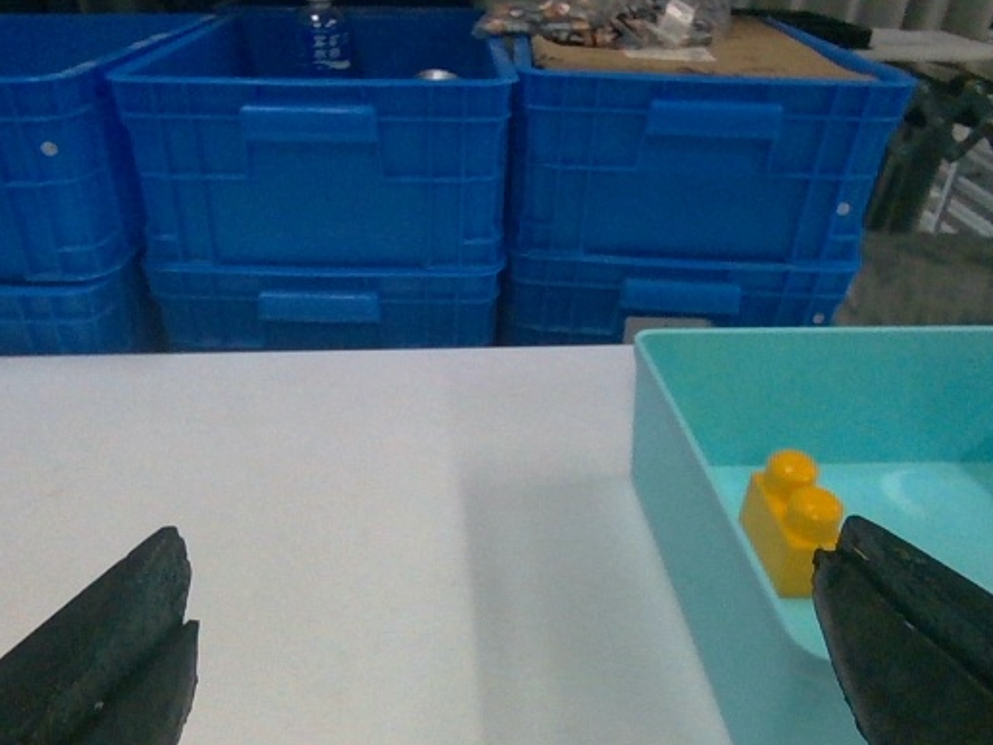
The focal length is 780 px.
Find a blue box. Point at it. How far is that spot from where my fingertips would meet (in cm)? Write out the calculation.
Where the fingertips would meet: at (513, 537), depth ≈ 10.0 cm
Blue box: at (270, 168), depth ≈ 61.6 cm
Ahead = object depth - fingertip depth = 61.6 - 10.0 = 51.6 cm
Right of the fingertips ≈ -14.7 cm
Down from the fingertips ≈ -17.5 cm
Total distance = sqrt(ahead^2 + right^2 + down^2) = sqrt(51.6^2 + (-14.7)^2 + (-17.5)^2) = 56.4 cm
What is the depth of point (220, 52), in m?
0.843
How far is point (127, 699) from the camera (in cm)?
8.6
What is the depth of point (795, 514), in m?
0.387
